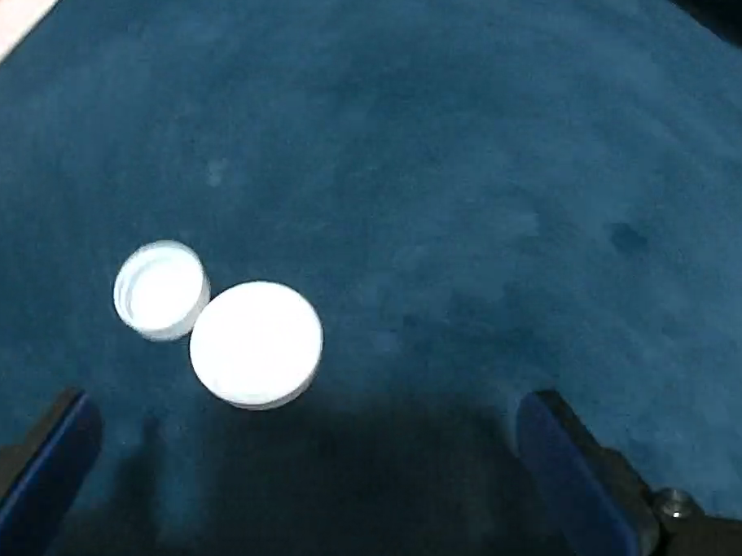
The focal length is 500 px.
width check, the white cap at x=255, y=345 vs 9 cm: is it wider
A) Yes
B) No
B) No
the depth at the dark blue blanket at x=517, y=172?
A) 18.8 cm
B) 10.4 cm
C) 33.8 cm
A) 18.8 cm
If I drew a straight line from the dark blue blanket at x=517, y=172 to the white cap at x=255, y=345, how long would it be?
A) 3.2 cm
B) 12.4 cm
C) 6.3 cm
B) 12.4 cm
